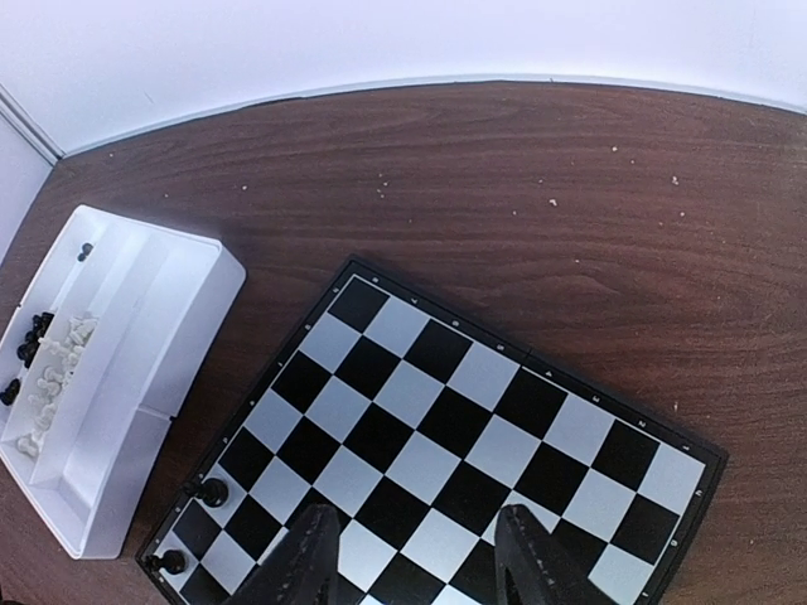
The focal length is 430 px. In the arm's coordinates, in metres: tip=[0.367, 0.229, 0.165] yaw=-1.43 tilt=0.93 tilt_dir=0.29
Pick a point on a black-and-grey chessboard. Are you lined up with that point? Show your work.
Black-and-grey chessboard: at (405, 416)
Where the gripper would land, going straight down: (468, 520)
Offset right in the picture ≈ -0.034 m
Offset up in the picture ≈ 0.061 m
Picture right, in the arm's axes = (cos(yaw), sin(yaw)) = (cos(-1.43), sin(-1.43)) = (0.140, -0.990)
Picture up, in the arm's axes = (-sin(yaw), cos(yaw)) = (0.990, 0.140)
Move = offset right · picture right + offset up · picture up = -0.034 · (0.140, -0.990) + 0.061 · (0.990, 0.140) = (0.056, 0.042) m
Target = tip + move = (0.367, 0.229) + (0.056, 0.042) = (0.423, 0.271) m
Length of the move = √(0.056² + 0.042²) = 0.070 m
Lined up (within 0.02 m)? 0.070 ≥ 0.02, so no
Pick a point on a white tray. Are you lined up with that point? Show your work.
White tray: at (158, 286)
Where the gripper would land, going straight down: (468, 520)
Offset right in the picture ≈ -0.266 m
Offset up in the picture ≈ 0.183 m
Picture right, in the arm's axes = (cos(yaw), sin(yaw)) = (cos(-1.43), sin(-1.43)) = (0.140, -0.990)
Picture up, in the arm's axes = (-sin(yaw), cos(yaw)) = (0.990, 0.140)
Move = offset right · picture right + offset up · picture up = -0.266 · (0.140, -0.990) + 0.183 · (0.990, 0.140) = (0.144, 0.289) m
Target = tip + move = (0.367, 0.229) + (0.144, 0.289) = (0.511, 0.518) m
Length of the move = √(0.144² + 0.289²) = 0.323 m
Lined up (within 0.02 m)? 0.323 ≥ 0.02, so no
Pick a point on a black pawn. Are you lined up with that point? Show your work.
Black pawn: at (172, 561)
Where the gripper would land, going straight down: (468, 520)
Offset right in the picture ≈ -0.189 m
Offset up in the picture ≈ -0.041 m
Picture right, in the arm's axes = (cos(yaw), sin(yaw)) = (cos(-1.43), sin(-1.43)) = (0.140, -0.990)
Picture up, in the arm's axes = (-sin(yaw), cos(yaw)) = (0.990, 0.140)
Move = offset right · picture right + offset up · picture up = -0.189 · (0.140, -0.990) + (-0.041) · (0.990, 0.140) = (-0.067, 0.181) m
Target = tip + move = (0.367, 0.229) + (-0.067, 0.181) = (0.300, 0.410) m
Length of the move = √((-0.067)² + 0.181²) = 0.193 m
Lined up (within 0.02 m)? 0.193 ≥ 0.02, so no
